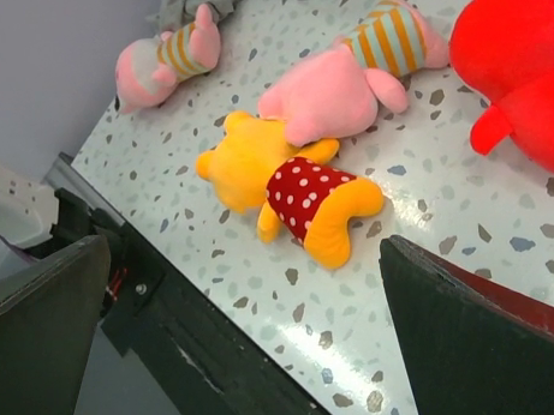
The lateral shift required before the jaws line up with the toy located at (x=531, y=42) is 0.22 metres right.
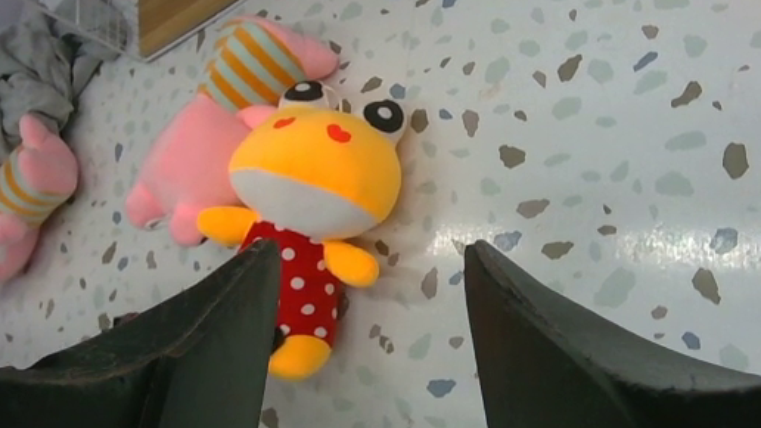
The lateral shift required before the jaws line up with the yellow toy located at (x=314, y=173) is 0.04 metres left.
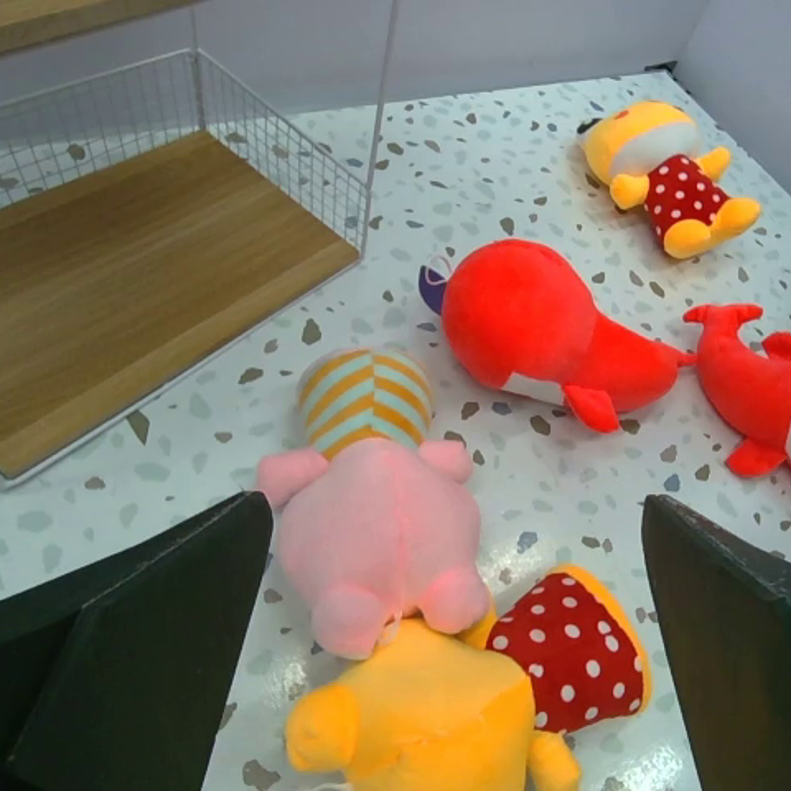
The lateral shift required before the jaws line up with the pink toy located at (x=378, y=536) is 0.05 metres left.
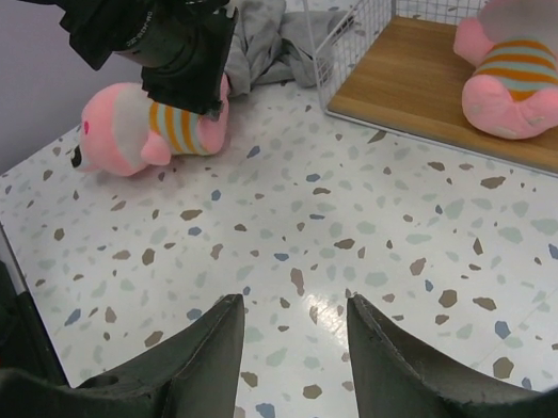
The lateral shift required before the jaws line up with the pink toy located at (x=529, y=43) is 0.22 metres right.
